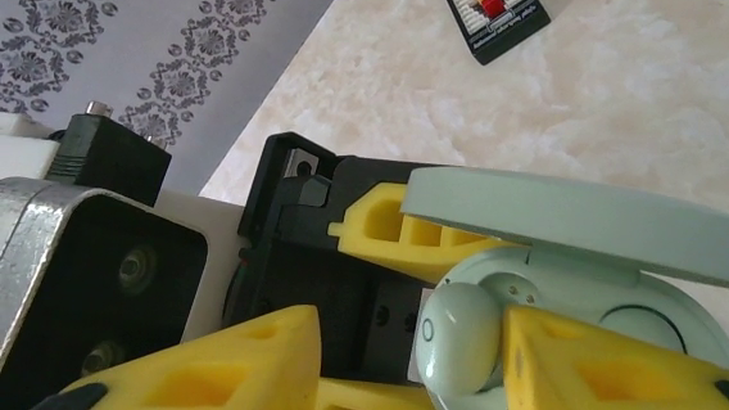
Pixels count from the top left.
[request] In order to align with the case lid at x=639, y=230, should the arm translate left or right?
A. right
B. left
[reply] A.
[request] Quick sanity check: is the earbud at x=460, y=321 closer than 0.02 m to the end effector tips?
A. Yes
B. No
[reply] A.
